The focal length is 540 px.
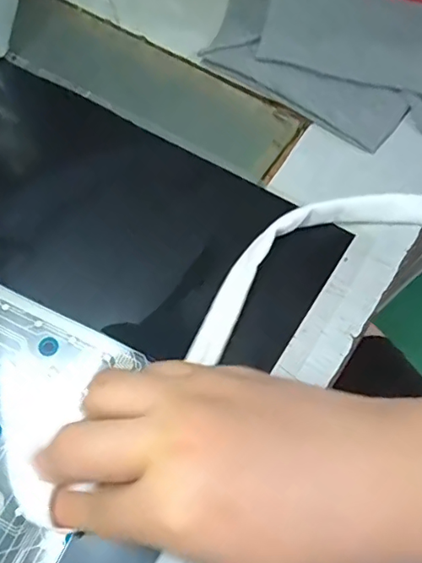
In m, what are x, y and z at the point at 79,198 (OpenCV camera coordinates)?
(-0.077, -0.048, 0.314)

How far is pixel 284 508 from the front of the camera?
0.169 metres

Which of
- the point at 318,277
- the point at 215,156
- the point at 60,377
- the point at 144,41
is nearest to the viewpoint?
the point at 60,377

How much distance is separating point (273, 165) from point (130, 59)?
11.1 cm

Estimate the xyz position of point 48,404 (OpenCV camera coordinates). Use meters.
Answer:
(-0.073, 0.055, 0.232)

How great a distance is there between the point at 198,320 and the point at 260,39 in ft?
0.589

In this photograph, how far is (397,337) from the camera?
1233mm

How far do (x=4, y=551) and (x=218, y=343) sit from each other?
12.6 cm

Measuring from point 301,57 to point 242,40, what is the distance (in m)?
0.037

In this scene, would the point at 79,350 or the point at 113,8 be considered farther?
the point at 113,8

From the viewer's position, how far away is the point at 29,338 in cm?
24.7

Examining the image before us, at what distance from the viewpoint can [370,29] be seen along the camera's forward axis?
1.088 feet

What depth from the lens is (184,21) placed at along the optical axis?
1.146 feet

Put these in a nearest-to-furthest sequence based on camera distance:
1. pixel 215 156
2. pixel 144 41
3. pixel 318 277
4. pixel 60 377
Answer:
1. pixel 60 377
2. pixel 318 277
3. pixel 215 156
4. pixel 144 41

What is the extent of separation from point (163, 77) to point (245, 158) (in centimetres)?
7.5

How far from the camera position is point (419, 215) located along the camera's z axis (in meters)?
0.289

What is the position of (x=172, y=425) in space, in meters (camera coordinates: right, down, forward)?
(-0.013, 0.048, 0.174)

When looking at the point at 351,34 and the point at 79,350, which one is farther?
the point at 351,34

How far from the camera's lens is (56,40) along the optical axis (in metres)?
0.336

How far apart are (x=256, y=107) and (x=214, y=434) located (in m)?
0.214

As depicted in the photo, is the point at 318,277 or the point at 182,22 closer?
the point at 318,277

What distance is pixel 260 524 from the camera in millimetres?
164

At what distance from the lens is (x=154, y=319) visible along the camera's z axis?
259mm
